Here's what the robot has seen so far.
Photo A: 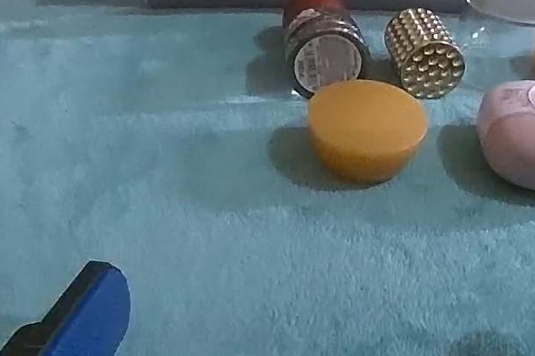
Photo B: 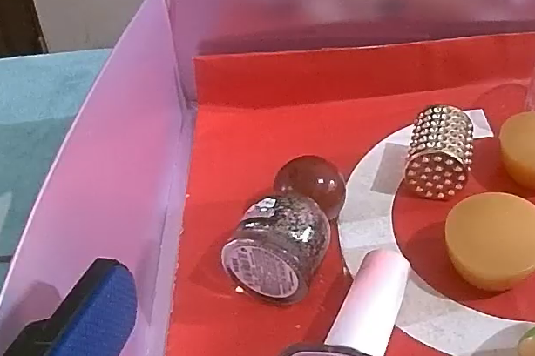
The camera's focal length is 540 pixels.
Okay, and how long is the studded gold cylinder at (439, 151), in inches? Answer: about 1.5 inches
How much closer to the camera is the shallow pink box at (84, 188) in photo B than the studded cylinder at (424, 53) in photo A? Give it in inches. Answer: 2.1 inches
